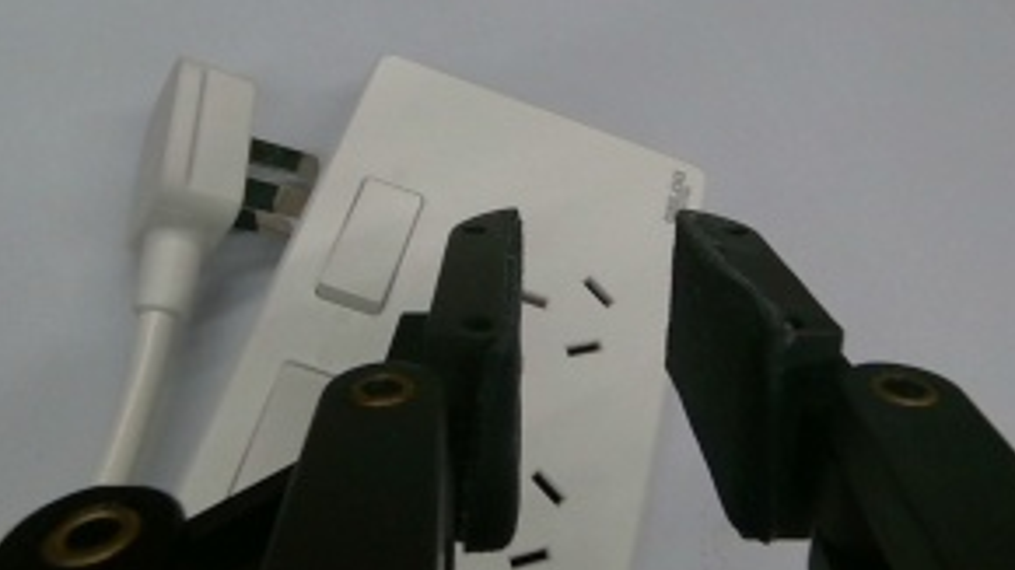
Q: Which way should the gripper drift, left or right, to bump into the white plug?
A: Left.
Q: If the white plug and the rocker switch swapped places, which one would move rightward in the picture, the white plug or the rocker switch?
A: The white plug.
